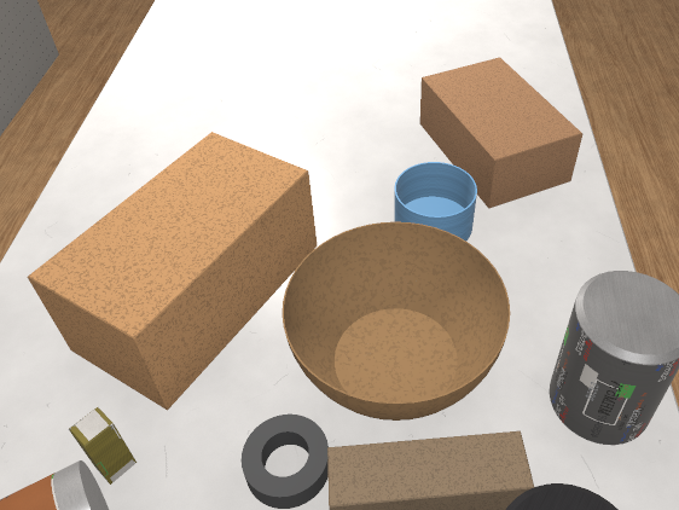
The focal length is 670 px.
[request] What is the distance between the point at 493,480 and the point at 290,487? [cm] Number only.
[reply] 13.2
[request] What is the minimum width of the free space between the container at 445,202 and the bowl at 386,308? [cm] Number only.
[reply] 4.0
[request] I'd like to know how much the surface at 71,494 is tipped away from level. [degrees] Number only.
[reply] 2
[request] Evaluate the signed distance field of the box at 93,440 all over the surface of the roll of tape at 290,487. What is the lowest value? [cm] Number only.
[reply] 7.6
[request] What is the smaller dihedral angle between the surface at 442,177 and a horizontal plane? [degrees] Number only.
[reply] 90
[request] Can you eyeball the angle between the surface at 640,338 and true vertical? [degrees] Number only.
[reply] 90
